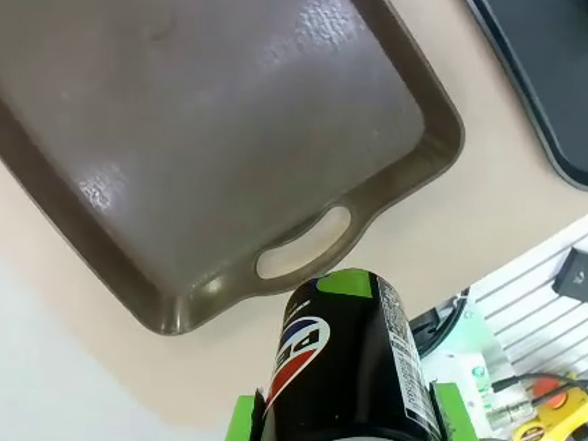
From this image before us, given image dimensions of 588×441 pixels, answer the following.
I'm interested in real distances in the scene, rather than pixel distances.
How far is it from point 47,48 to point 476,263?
14.70 inches

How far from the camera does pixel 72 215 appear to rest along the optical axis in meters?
0.366

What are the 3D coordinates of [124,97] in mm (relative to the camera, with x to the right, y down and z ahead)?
(-122, -90, 341)

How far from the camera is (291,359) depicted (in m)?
0.141

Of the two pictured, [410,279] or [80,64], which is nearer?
[80,64]

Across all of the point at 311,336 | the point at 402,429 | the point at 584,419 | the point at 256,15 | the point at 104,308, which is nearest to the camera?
the point at 402,429

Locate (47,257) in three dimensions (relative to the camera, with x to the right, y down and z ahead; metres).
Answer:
(-0.212, 0.028, 0.395)

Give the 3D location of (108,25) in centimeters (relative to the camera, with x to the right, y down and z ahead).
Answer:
(-13.2, -13.9, 32.0)

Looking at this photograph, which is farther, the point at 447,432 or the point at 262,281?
the point at 262,281

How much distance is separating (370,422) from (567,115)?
1.063 ft

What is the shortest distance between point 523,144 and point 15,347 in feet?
5.003

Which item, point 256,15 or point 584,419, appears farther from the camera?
point 584,419

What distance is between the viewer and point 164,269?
394 millimetres

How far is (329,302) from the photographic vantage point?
161mm

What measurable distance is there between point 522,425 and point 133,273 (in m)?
0.543

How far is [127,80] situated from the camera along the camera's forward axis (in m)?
0.336

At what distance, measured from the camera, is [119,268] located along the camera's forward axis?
383 millimetres

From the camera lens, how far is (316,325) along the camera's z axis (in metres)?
0.150

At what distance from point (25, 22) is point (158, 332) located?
0.266 m

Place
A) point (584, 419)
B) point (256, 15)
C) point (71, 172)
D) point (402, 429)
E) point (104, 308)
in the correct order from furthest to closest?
point (584, 419), point (104, 308), point (71, 172), point (256, 15), point (402, 429)

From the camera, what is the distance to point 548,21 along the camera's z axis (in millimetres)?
308

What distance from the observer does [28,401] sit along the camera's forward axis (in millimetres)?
1453

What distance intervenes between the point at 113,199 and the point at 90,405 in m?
1.343
